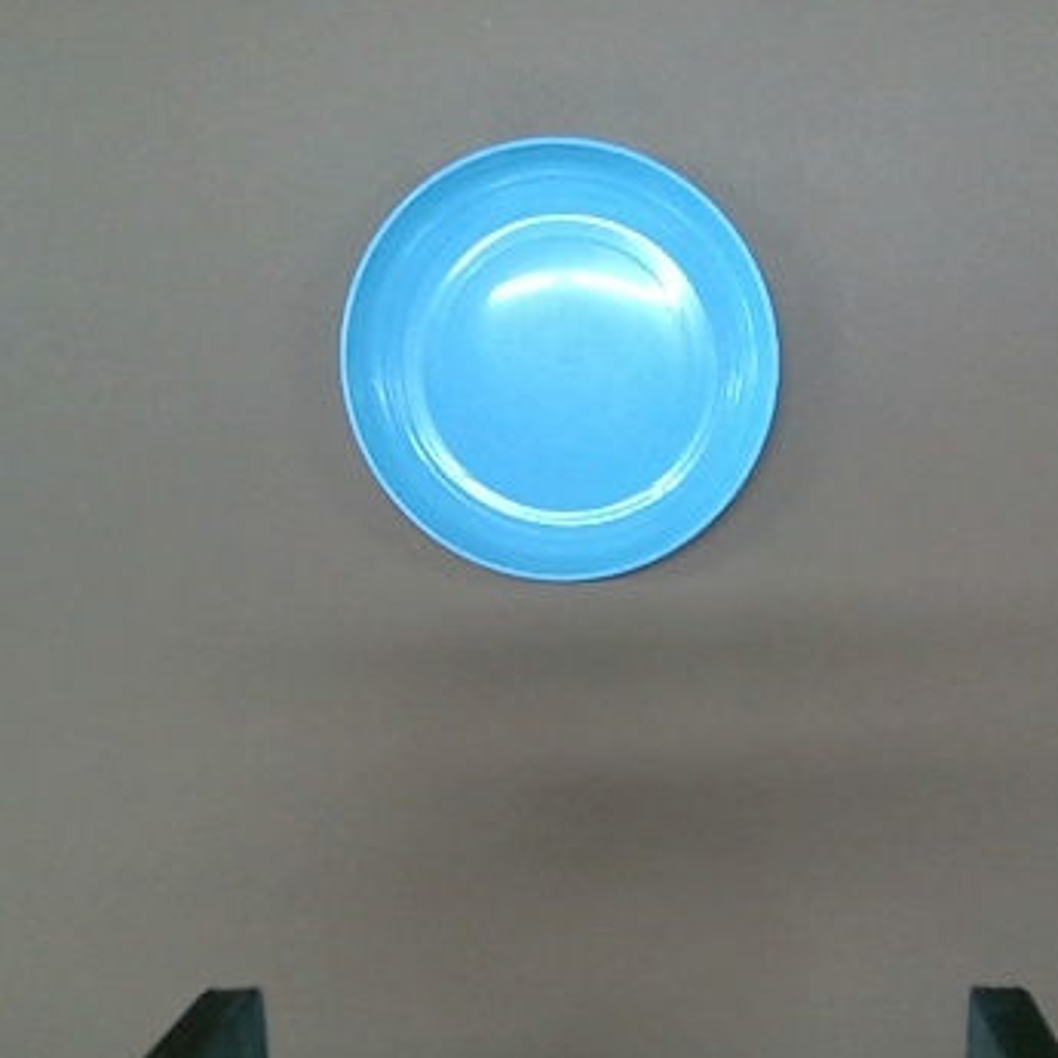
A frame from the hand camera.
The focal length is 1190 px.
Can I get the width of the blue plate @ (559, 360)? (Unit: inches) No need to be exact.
8 in
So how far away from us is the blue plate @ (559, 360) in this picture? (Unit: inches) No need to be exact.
22 in
